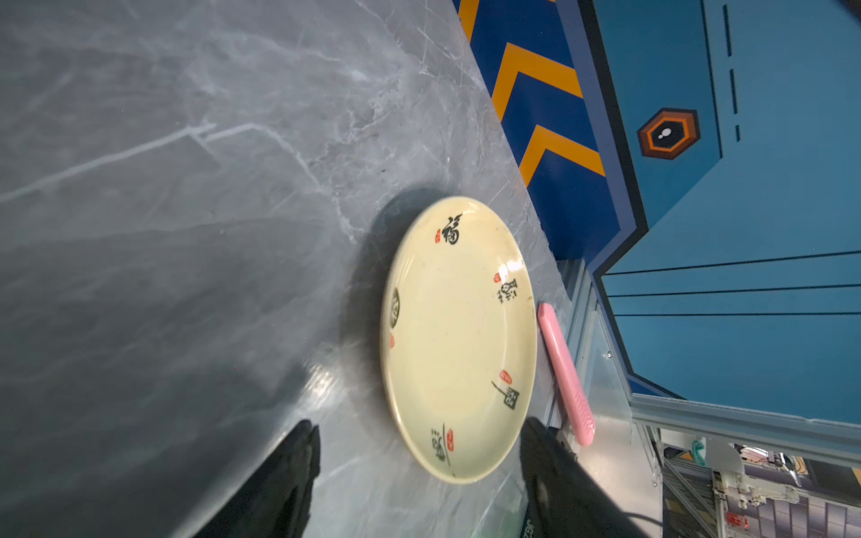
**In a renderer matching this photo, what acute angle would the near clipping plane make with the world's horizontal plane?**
48 deg

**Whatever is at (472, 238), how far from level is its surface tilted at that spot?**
23 deg

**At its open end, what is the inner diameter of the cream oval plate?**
0.14 m

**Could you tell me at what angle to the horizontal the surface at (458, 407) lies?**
7 deg

